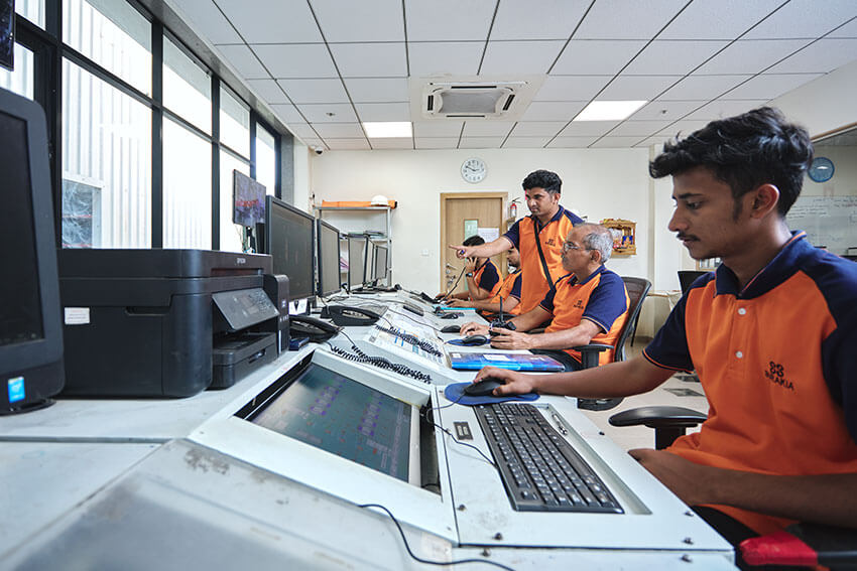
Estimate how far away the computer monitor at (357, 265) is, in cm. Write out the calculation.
Opposite edges: (357, 234), (357, 287)
Actual size ≈ 39.8 cm
Size in the image = 287 - 234 = 53 px
Focal length ≈ 420 px
Distance from the camera = focal length × actual size / size in the image = 420 × 39.8 / 53 = 315.4 cm
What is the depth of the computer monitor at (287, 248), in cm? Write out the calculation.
Opposite edges: (290, 205), (292, 300)
Actual size ≈ 32.5 cm
Size in the image = √((292 - 290)² + (300 - 205)²) = 95 px
Distance from the camera = focal length × actual size / size in the image = 420 × 32.5 / 95 = 143.7 cm
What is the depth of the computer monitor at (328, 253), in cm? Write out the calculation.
Opposite edges: (324, 220), (325, 297)
Actual size ≈ 39.4 cm
Size in the image = √((325 - 324)² + (297 - 220)²) = 77 px
Distance from the camera = focal length × actual size / size in the image = 420 × 39.4 / 77 = 214.9 cm
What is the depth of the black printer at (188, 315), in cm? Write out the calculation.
Opposite edges: (63, 323), (289, 323)
Actual size ≈ 35.6 cm
Size in the image = 289 - 63 = 226 px
Distance from the camera = focal length × actual size / size in the image = 420 × 35.6 / 226 = 66.2 cm
